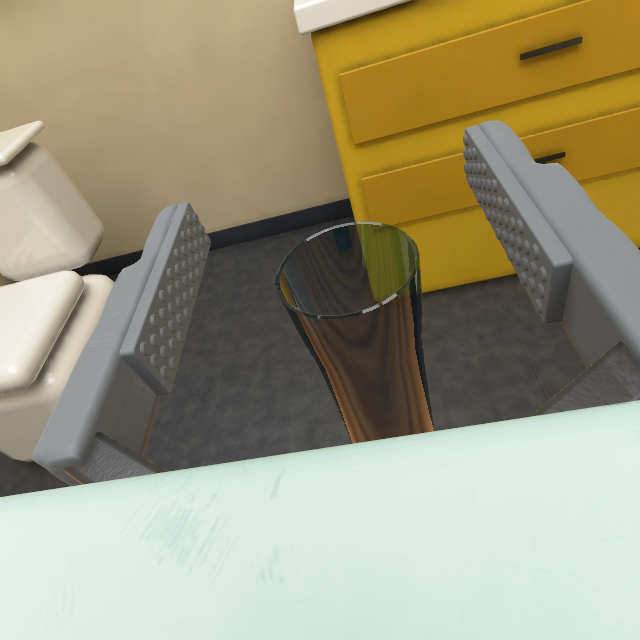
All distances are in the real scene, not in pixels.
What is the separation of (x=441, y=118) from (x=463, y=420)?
726 mm

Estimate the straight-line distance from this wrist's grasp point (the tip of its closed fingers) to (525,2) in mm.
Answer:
1018

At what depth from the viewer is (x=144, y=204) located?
177.8 cm

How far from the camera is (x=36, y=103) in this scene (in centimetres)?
149.1

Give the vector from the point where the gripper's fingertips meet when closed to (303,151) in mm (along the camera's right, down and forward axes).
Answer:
(-64, -601, 1508)

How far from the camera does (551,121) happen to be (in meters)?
1.021

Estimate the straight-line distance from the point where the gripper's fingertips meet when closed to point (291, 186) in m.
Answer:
1.689

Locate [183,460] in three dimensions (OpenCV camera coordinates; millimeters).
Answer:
(-384, 395, 1212)

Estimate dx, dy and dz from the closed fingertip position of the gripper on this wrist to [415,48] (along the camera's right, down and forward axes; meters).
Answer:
(0.199, -0.531, 0.776)

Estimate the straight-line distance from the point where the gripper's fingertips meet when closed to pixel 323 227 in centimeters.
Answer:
173.5

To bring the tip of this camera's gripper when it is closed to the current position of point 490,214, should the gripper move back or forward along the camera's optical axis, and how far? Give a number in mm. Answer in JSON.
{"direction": "back", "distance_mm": 24}

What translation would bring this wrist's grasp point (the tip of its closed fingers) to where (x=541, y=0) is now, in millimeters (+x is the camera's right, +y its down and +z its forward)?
(436, -592, 723)

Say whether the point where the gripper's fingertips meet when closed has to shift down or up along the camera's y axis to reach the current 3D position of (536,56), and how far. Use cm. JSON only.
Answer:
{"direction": "up", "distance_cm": 51.8}

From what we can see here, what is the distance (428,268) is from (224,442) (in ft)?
2.607

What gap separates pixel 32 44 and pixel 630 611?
1.859 metres

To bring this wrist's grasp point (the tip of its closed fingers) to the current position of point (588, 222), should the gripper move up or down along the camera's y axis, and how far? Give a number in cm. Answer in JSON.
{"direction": "down", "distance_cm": 2.1}

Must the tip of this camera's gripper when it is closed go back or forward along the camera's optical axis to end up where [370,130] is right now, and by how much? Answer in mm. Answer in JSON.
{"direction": "forward", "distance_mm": 883}

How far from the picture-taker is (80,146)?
63.02 inches

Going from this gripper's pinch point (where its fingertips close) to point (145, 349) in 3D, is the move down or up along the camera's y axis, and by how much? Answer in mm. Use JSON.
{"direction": "down", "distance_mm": 45}

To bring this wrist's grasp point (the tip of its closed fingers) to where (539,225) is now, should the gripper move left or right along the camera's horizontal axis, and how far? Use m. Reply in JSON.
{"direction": "right", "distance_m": 0.040}
